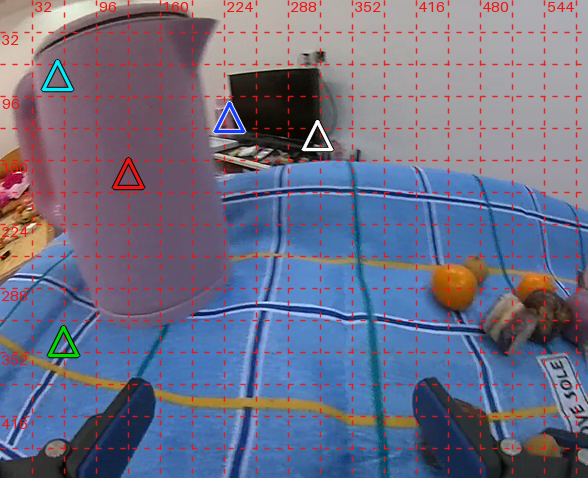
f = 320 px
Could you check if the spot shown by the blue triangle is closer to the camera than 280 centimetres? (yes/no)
yes
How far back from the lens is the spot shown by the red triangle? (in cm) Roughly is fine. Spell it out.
eighteen centimetres
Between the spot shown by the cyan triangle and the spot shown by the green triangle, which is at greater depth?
the spot shown by the green triangle
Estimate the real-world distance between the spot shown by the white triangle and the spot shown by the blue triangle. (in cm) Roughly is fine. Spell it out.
eighty-two centimetres
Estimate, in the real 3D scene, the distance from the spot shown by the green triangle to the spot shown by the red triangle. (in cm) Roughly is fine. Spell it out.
fifteen centimetres
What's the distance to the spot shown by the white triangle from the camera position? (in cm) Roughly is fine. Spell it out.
one hundred sixty-seven centimetres
